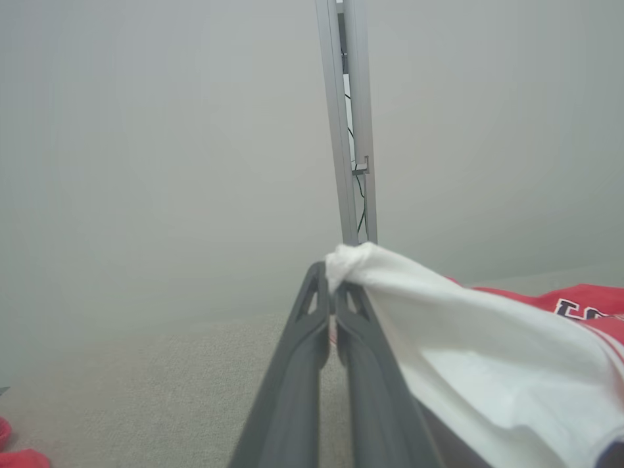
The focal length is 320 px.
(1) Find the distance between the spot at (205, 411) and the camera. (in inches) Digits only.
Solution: 10.8
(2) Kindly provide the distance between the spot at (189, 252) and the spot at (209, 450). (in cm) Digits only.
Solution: 45.3
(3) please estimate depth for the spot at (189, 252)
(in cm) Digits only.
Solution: 64.5
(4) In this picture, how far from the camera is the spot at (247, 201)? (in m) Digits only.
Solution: 0.610
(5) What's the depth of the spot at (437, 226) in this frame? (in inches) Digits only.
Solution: 25.2
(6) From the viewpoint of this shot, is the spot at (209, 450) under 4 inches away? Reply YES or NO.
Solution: NO
